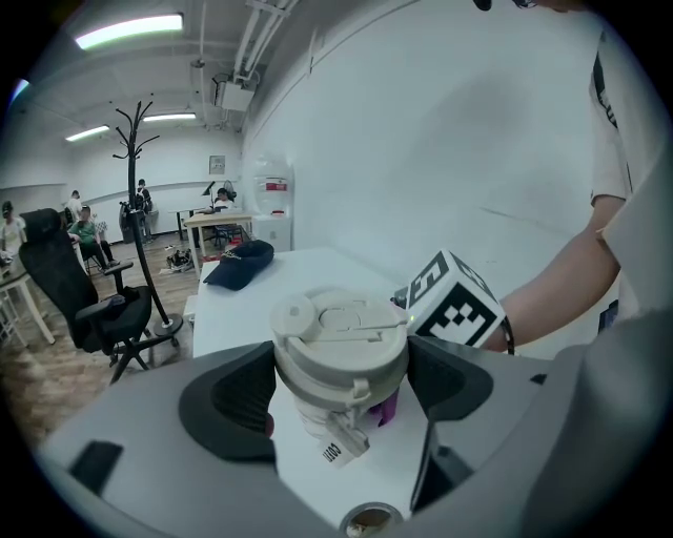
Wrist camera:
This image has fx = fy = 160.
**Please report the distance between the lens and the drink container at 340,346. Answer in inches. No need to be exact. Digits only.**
3

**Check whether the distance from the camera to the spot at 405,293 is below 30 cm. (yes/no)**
Yes

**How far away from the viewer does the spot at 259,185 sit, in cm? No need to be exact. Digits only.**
109

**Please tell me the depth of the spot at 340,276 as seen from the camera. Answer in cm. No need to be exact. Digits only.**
56

